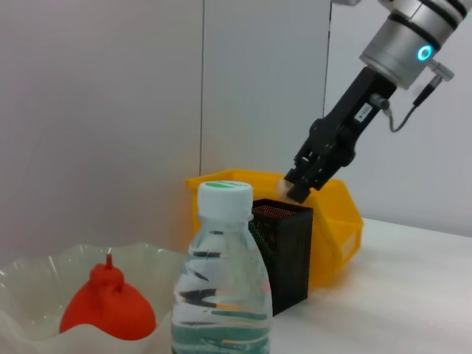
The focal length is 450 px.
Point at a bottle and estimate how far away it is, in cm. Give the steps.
Location: (222, 311)
Endpoints: (183, 267), (265, 267)
Apparent size = 265 − 183 = 82 px
Real size ≈ 4.8 cm
Distance = focal length × real size ÷ apparent size = 450 × 4.8 ÷ 82 = 26.3 cm
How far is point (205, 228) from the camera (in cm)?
25.4
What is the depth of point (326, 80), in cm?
97.1
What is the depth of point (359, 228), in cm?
64.4
